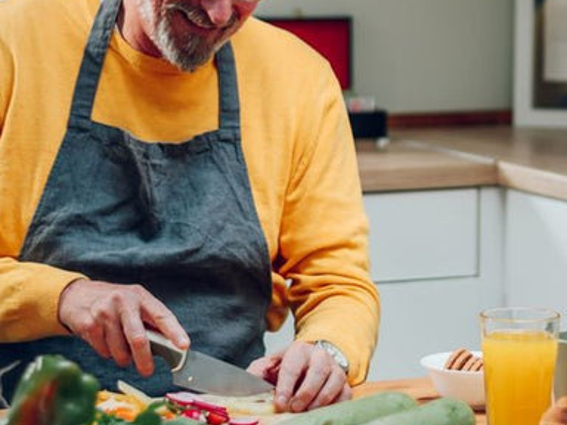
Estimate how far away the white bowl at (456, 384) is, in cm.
166.6
